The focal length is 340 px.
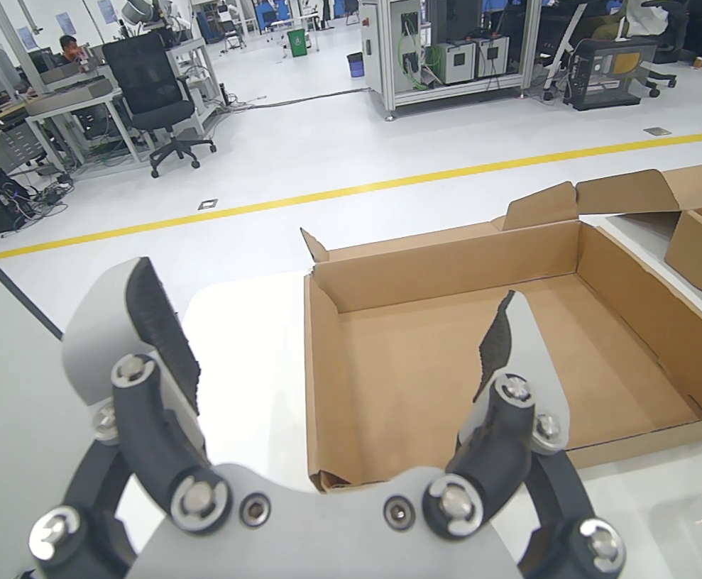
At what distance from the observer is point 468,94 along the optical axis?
307.4cm

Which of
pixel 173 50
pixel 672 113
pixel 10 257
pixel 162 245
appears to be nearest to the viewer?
pixel 162 245

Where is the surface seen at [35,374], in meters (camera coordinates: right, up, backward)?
(-0.476, -0.130, -0.465)

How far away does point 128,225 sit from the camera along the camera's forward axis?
2206 mm

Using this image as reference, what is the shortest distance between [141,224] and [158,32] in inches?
76.28

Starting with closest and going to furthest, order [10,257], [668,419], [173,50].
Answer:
[668,419]
[10,257]
[173,50]

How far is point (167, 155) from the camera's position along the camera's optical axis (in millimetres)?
2856

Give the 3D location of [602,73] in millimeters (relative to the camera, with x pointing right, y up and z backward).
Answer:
(1905, 1628, -2487)

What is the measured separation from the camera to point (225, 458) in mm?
307

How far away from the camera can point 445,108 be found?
9.490 feet

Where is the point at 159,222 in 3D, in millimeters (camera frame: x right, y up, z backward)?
(-1295, 452, -2171)

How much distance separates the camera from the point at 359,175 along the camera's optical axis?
2241 mm

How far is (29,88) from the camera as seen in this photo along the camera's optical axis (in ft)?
10.22

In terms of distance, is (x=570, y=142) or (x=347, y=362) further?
(x=570, y=142)

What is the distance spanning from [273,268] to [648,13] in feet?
11.18

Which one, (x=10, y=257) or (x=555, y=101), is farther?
(x=555, y=101)

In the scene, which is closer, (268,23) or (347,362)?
(347,362)

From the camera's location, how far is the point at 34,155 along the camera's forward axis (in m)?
2.96

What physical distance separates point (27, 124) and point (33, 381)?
13.082 ft

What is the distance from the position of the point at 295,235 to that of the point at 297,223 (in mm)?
125

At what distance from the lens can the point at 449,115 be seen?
276.9cm

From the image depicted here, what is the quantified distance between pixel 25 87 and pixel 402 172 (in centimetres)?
418.4

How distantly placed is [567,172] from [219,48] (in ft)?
20.59
